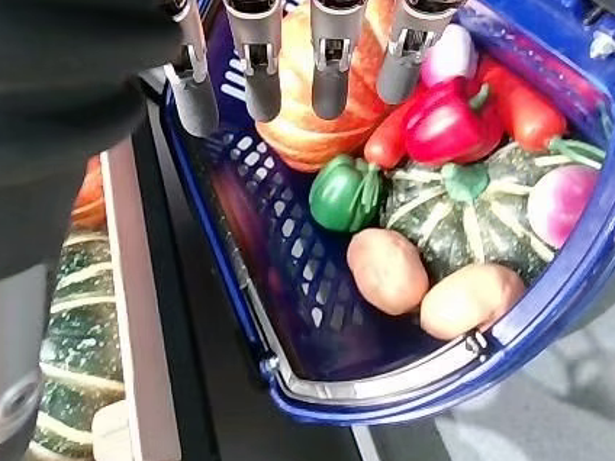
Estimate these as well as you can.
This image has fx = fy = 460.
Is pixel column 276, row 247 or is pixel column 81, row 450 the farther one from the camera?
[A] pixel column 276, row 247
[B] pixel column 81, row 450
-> A
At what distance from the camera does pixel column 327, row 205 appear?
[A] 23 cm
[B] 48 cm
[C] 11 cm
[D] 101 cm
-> B
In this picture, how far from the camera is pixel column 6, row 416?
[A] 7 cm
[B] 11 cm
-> A
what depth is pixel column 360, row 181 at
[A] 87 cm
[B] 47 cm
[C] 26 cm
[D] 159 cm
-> B
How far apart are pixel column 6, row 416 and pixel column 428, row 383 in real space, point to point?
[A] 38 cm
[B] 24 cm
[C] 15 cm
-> B
